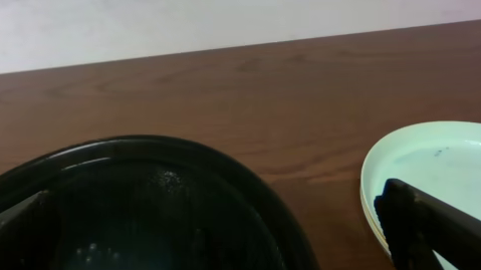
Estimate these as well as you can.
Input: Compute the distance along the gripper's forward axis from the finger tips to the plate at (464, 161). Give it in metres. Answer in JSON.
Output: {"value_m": 0.170}
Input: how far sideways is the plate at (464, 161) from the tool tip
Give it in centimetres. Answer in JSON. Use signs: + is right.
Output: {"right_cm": 22.9}
